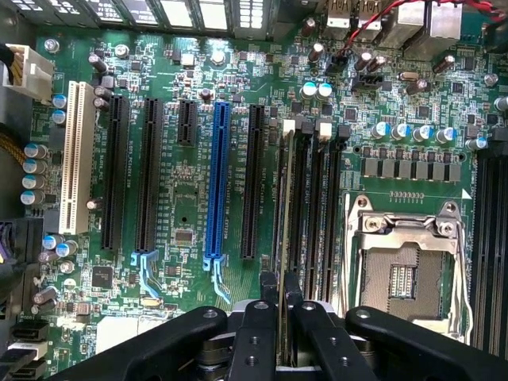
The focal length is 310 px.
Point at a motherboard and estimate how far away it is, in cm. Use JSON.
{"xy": [210, 163], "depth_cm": 18.8}
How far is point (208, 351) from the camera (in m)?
0.095
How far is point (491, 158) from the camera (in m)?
0.189
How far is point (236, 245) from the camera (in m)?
0.189
